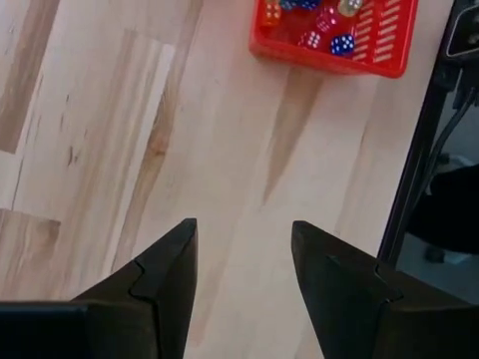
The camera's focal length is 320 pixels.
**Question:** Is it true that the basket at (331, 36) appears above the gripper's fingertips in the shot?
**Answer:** yes

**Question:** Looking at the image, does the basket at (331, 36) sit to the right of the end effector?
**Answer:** yes

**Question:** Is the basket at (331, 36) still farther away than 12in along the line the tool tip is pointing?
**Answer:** no

